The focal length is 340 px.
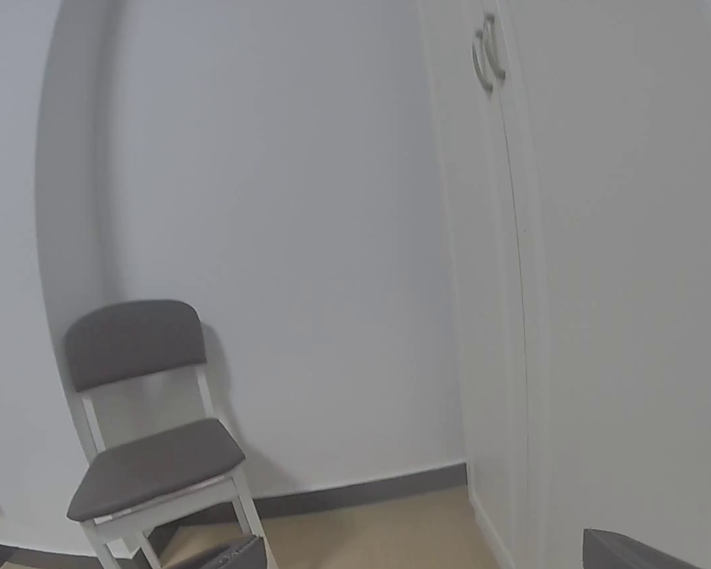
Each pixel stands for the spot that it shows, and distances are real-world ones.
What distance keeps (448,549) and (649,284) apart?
900mm

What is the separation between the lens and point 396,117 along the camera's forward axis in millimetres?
1055

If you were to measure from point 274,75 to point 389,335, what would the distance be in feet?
2.949

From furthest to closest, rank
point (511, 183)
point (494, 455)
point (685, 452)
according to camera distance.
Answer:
point (494, 455) → point (511, 183) → point (685, 452)

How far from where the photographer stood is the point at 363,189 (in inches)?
41.58

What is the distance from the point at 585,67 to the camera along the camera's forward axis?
0.266 metres

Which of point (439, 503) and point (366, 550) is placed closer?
point (366, 550)

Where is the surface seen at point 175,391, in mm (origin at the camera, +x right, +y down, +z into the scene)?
(-598, 319, 1047)

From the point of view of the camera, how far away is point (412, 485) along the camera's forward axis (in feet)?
3.425

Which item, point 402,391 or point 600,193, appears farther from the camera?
point 402,391

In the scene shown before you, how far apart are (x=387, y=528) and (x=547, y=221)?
985mm

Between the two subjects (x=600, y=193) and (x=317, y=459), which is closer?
(x=600, y=193)

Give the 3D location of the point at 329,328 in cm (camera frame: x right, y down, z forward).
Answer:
(-8.1, 13.0, 105.5)

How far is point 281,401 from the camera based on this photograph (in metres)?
1.054

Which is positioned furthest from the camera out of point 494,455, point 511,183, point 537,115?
point 494,455

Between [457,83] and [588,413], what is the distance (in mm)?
621

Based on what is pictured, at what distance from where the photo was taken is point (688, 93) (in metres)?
0.162

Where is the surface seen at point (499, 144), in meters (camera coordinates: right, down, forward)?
(0.200, -0.212, 0.474)

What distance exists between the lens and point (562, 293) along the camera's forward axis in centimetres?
34.9

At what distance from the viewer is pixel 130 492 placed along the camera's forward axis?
54.1 cm

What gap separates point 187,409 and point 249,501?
50.2 centimetres

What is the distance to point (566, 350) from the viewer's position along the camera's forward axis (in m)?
0.344

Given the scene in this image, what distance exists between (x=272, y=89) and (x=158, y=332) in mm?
790
